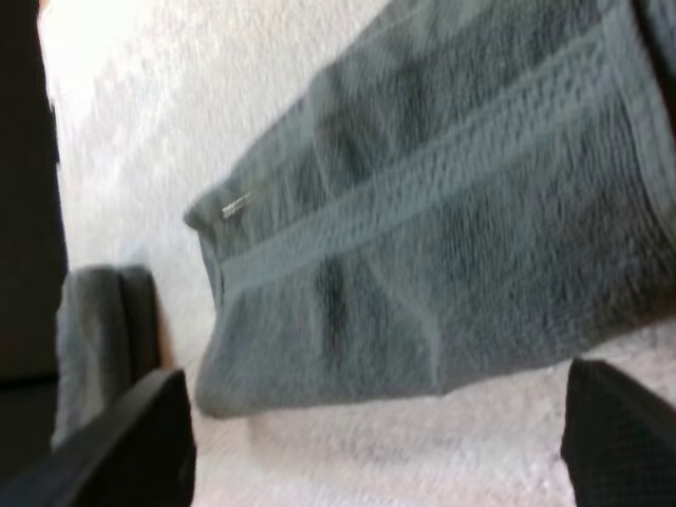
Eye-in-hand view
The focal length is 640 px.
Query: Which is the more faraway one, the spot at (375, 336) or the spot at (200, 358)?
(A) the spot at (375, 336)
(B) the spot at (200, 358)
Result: (B) the spot at (200, 358)
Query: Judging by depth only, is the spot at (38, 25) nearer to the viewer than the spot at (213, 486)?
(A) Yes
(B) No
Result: (B) No
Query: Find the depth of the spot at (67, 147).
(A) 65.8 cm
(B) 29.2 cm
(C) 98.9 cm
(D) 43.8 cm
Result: (A) 65.8 cm
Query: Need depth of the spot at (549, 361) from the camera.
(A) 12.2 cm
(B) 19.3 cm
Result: (B) 19.3 cm
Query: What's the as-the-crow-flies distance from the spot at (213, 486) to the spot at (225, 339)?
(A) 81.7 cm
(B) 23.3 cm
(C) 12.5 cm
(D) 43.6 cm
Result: (C) 12.5 cm
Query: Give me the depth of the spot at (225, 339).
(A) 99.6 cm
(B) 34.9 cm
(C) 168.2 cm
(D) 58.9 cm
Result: (B) 34.9 cm
